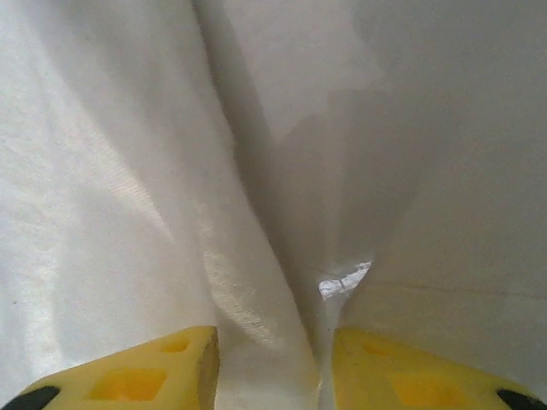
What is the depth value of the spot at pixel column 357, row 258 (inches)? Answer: Roughly 3.2in
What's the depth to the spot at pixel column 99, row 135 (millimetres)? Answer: Roughly 89mm
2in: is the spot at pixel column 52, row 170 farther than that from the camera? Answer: Yes
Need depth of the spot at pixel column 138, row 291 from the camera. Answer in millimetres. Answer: Roughly 109mm
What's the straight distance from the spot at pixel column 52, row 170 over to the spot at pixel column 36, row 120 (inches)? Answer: Roughly 0.5in
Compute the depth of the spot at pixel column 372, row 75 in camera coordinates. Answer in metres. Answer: Roughly 0.065m
